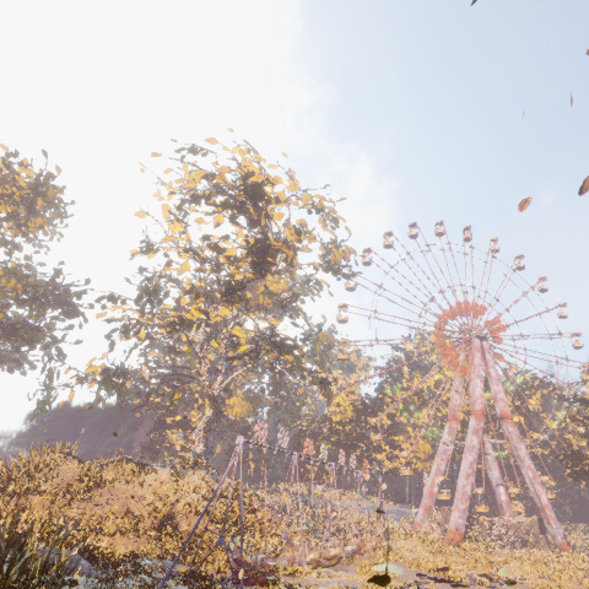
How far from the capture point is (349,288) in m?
57.8

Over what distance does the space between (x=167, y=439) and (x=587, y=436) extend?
59.2m

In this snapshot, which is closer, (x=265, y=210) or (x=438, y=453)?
(x=265, y=210)

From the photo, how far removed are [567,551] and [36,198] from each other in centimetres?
7128

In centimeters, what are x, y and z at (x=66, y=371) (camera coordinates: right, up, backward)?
(-1411, -481, -2609)

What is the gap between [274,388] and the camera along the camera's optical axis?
48.4 metres

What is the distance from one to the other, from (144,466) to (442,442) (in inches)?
1498

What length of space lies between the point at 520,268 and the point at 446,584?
58.8m

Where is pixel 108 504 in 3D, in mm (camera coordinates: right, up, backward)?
(-12079, -13884, -27161)

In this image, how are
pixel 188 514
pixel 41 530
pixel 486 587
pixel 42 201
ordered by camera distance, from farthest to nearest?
1. pixel 42 201
2. pixel 188 514
3. pixel 486 587
4. pixel 41 530

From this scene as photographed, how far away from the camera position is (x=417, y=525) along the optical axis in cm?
4917

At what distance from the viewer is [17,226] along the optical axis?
4276 cm

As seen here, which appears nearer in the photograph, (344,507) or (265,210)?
(265,210)

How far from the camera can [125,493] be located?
2779 cm

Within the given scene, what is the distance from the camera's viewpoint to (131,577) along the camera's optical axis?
689 inches

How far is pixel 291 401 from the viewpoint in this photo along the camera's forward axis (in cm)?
5312

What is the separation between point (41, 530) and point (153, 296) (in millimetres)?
13385

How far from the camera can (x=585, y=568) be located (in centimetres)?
3584

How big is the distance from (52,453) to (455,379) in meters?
50.1

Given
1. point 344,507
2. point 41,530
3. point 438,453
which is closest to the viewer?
point 41,530

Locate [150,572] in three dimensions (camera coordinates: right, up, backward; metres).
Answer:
(-6.25, -12.27, -18.00)

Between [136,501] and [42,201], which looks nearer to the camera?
[136,501]

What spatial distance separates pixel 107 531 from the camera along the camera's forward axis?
24958mm
